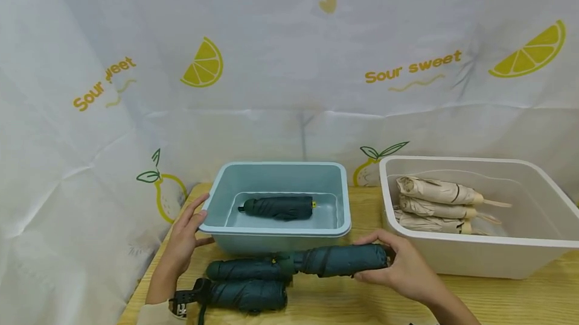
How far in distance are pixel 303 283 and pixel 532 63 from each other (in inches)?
25.10

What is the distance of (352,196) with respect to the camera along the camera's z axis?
0.778 metres

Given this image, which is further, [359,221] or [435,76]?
[359,221]

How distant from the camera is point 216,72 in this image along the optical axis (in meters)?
0.567

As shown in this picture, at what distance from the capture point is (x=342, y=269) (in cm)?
43.2

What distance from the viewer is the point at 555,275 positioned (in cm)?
53.4

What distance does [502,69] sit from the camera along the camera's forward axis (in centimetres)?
51.5

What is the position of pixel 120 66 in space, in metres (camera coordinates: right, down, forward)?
(-0.331, -0.209, 0.565)

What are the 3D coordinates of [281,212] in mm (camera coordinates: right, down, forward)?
(-19, 134, 685)

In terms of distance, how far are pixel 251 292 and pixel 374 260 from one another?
238 mm

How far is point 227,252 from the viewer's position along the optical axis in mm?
620

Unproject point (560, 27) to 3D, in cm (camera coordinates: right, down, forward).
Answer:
(45.8, -25.3, 44.8)

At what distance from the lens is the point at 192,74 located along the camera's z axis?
0.578m

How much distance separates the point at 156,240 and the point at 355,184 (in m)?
0.519

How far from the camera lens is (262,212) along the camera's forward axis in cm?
69.4

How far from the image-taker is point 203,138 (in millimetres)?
727

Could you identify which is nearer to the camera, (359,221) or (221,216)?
(221,216)

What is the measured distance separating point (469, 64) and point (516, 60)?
0.283ft

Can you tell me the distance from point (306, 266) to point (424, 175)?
0.362 meters

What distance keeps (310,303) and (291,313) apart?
0.130 feet

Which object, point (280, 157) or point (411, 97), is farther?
point (280, 157)
